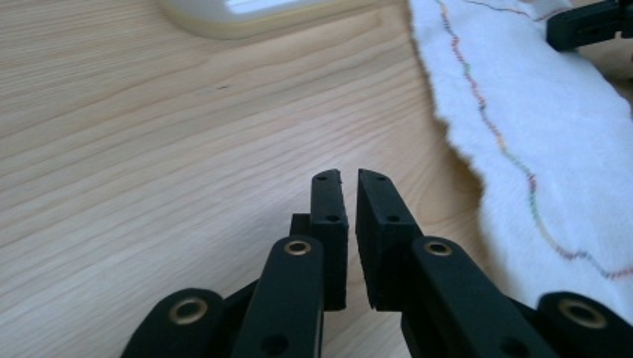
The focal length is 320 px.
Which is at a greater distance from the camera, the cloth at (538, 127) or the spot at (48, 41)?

The cloth at (538, 127)

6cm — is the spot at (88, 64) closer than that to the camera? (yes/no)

No

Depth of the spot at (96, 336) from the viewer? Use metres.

About 0.092m

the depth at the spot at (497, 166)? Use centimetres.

About 16.4cm

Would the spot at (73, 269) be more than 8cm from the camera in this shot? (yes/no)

Yes

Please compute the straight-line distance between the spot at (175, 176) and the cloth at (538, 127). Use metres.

About 0.197m

